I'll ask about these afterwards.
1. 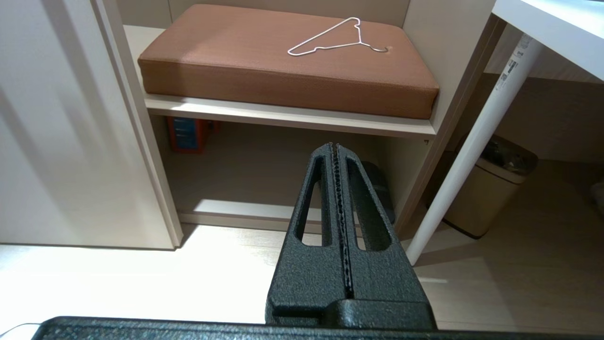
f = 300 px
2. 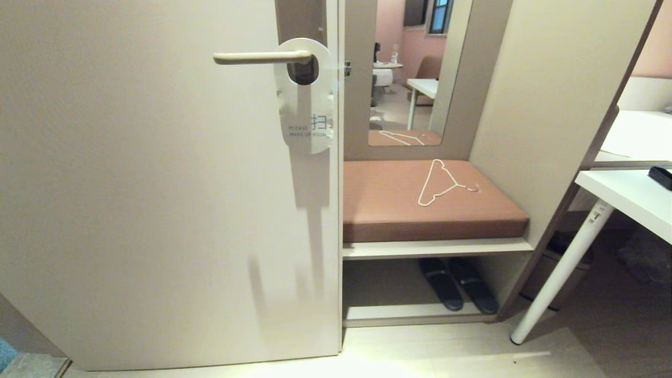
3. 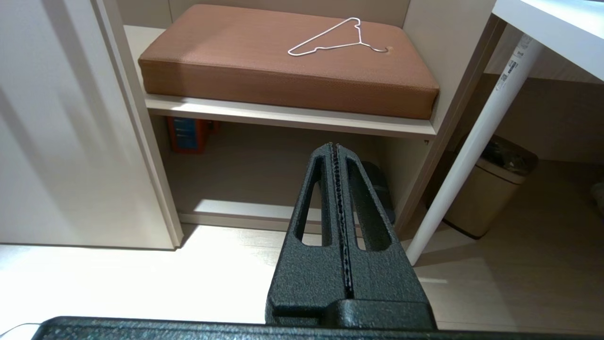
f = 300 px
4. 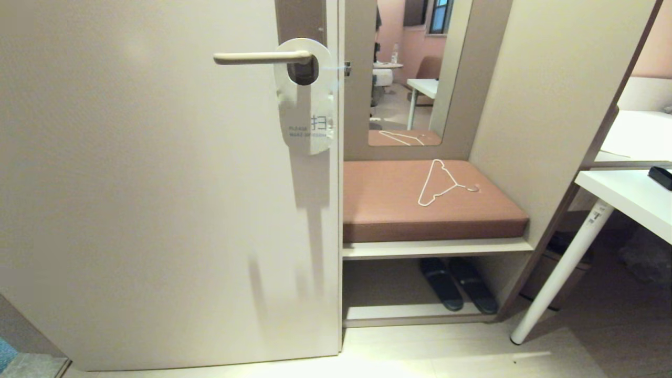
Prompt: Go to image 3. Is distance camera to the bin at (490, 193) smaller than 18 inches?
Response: no

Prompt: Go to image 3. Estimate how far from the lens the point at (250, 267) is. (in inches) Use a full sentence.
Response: Relative to the camera, the point at (250, 267) sits at a depth of 34.0 inches.

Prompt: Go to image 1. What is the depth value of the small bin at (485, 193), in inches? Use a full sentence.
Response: The estimated depth of the small bin at (485, 193) from the camera is 34.3 inches.

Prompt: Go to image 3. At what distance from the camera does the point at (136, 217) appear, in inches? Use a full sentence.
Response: From where the picture was taken, the point at (136, 217) is about 30.7 inches away.

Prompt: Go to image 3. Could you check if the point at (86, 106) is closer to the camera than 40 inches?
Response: yes

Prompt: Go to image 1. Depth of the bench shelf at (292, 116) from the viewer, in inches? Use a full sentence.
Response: In camera coordinates, the bench shelf at (292, 116) has a depth of 27.3 inches.

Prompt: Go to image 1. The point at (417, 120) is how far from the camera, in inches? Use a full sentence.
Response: The distance from the camera to the point at (417, 120) comes out to 28.3 inches.

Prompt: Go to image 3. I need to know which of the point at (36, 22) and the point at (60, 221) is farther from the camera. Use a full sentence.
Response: Checking the point at (36, 22) against the point at (60, 221), the farther from the camera turns out to be the point at (60, 221).

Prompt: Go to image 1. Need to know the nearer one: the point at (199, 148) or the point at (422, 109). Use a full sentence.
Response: Of the point at (199, 148) and the point at (422, 109), nearest the camera position is the point at (422, 109).

